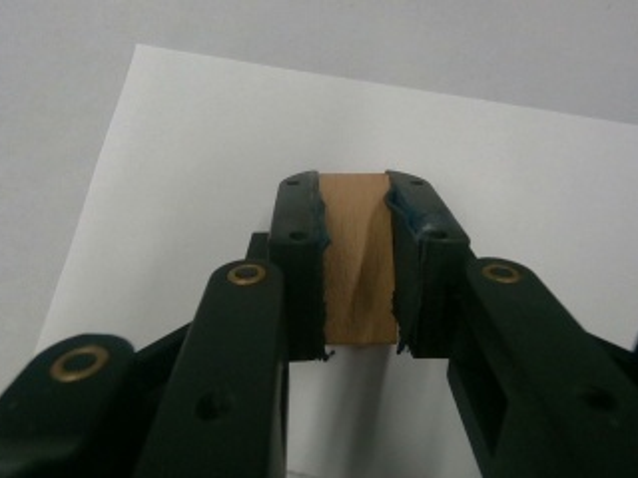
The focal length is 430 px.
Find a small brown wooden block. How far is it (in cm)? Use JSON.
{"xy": [359, 251], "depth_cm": 10.0}
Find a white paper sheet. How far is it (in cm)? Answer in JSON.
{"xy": [551, 180], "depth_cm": 11.4}
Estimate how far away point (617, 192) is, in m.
0.11
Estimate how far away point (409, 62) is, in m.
0.12
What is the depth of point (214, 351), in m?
0.06
